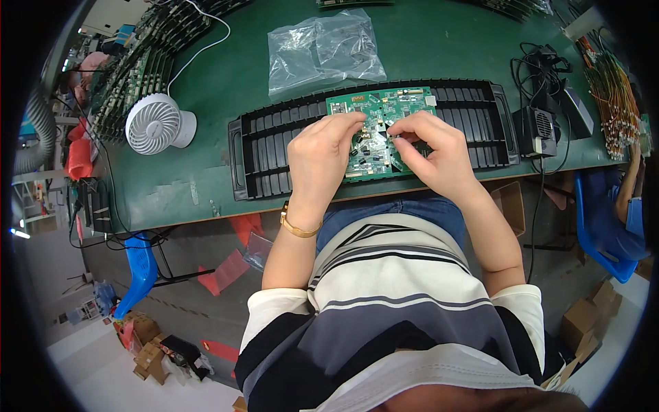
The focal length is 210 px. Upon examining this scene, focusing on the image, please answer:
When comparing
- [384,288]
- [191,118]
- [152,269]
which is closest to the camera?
[384,288]

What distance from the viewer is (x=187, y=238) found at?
4.132 ft

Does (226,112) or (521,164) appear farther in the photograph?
(226,112)

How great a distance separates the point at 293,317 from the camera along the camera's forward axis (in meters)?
0.23

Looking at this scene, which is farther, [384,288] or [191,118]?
[191,118]

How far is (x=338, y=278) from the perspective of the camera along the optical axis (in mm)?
275

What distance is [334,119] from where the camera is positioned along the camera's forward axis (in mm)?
203

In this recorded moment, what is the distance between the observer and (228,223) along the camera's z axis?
1.18 metres

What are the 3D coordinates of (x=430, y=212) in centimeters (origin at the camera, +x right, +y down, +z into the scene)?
(19.4, 1.8, 41.5)

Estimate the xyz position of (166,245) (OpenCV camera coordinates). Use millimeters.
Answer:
(-1411, 342, 1296)

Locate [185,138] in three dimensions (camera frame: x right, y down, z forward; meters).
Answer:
(-0.297, -0.128, 0.321)

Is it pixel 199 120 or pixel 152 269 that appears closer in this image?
pixel 199 120

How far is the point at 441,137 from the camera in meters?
0.18

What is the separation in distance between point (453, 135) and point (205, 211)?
1.364ft

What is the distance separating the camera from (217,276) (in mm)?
1261

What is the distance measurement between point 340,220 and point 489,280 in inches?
12.48

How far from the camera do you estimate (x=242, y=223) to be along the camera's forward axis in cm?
113.3

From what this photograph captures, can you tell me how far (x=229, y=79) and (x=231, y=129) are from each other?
0.388 feet

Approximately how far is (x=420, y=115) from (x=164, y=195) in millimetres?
524

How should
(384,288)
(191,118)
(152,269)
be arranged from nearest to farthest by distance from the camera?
(384,288)
(191,118)
(152,269)

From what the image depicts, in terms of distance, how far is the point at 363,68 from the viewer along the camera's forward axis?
270mm

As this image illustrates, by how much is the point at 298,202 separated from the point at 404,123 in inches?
5.55

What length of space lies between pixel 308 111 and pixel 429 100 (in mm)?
177
